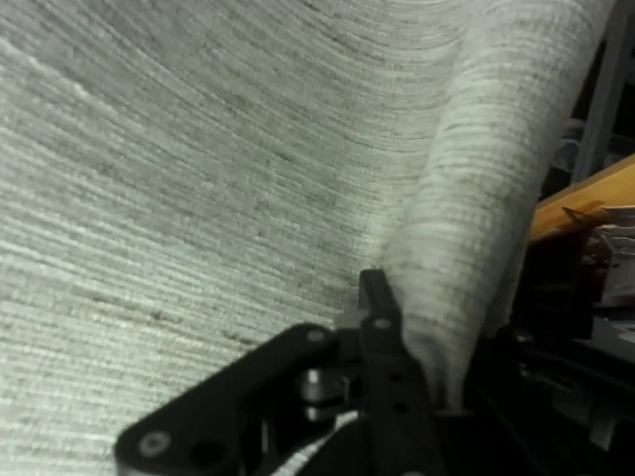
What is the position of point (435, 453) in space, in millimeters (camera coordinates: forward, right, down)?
(76, 18, 33)

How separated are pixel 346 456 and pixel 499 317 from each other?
72 mm

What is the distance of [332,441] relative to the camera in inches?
3.55

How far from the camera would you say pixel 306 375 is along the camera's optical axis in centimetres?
11.4

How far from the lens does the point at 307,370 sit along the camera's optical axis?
113 mm

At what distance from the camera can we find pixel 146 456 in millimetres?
81

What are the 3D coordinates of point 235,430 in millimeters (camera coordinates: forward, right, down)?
(91, -15, 36)

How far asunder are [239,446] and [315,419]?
3.8cm

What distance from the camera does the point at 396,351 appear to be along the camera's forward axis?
112 millimetres

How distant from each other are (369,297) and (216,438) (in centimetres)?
7.2

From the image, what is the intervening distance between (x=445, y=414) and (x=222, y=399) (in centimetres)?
4.5

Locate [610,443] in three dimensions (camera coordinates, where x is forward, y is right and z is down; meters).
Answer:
(0.105, 0.062, 0.043)

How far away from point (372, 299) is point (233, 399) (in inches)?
2.45

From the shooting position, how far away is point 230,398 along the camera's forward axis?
96mm

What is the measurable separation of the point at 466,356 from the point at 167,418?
0.064 metres

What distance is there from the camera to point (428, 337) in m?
0.121

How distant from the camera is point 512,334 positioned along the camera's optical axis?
0.406ft

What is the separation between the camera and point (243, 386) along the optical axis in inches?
3.94
